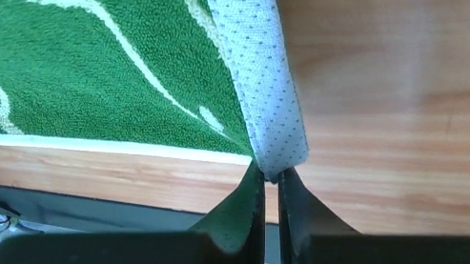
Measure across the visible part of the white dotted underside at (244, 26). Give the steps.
Physical size ≈ 1.8 cm
Edge pixels: (220, 34), (279, 15)
Apparent size = √((279 - 220)² + (34 - 15)²) = 62 px
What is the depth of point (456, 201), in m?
0.191
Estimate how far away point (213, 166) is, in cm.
22.2
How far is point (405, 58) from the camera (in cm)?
11.7
